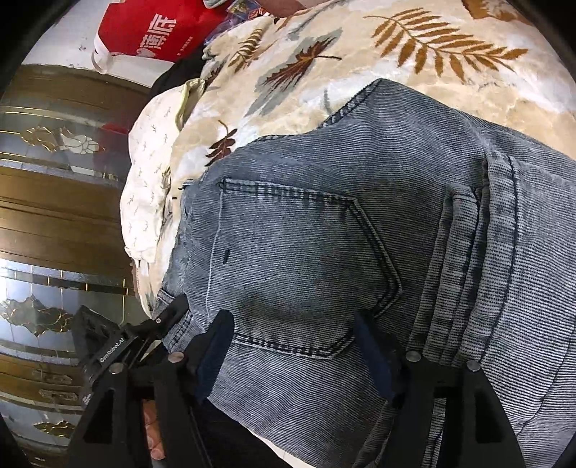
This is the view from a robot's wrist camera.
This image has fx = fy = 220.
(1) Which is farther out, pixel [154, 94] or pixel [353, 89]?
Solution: pixel [154, 94]
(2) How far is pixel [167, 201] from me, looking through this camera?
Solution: 36.8 centimeters
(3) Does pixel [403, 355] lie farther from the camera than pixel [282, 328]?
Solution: no
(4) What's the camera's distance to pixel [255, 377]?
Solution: 12.8 centimeters
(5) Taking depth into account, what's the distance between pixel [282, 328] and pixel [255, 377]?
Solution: 4.2 centimeters
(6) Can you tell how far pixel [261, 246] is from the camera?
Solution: 14.4 centimeters
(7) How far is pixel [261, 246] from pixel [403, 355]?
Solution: 10.5 centimeters
